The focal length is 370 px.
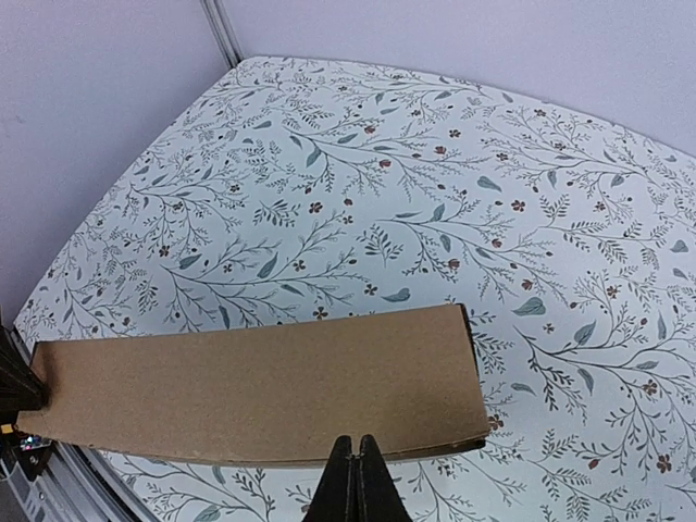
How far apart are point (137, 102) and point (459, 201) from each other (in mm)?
603

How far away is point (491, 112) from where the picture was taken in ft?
1.573

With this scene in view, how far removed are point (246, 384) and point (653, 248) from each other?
436 mm

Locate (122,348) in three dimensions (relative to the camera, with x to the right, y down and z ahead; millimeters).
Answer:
(-117, 47, 163)

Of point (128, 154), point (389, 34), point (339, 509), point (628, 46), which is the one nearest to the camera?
point (339, 509)

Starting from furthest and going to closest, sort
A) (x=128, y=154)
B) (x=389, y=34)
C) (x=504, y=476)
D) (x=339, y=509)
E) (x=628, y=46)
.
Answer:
(x=128, y=154) → (x=389, y=34) → (x=628, y=46) → (x=504, y=476) → (x=339, y=509)

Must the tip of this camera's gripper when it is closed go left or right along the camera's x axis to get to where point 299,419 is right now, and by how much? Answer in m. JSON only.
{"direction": "left", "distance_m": 0.020}

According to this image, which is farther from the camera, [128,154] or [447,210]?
[128,154]

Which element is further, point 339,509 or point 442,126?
point 442,126

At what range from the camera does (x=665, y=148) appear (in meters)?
0.398

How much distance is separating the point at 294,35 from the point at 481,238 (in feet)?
1.765

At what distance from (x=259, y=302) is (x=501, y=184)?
307 millimetres

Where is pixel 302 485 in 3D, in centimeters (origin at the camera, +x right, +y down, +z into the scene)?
(-4.0, 19.3, 27.4)

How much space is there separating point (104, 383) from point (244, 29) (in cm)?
75.2

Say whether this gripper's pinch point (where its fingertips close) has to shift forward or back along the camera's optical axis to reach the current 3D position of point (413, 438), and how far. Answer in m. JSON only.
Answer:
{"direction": "forward", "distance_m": 0.024}

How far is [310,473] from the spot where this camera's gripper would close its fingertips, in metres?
0.228

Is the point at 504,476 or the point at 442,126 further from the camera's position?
the point at 442,126

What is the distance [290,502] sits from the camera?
0.877ft

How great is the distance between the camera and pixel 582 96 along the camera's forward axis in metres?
0.441

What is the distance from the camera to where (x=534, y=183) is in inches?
15.77

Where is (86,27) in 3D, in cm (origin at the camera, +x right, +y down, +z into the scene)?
(-44.1, -38.7, 42.8)

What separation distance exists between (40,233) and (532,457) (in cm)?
76.2

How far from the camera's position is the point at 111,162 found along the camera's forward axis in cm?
58.3

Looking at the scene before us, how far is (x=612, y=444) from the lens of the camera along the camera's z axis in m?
0.240

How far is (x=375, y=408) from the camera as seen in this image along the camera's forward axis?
0.127 meters

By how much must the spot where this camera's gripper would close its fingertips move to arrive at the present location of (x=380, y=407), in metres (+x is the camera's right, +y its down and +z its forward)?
(0.010, 0.001, 0.033)

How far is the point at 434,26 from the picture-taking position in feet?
1.585
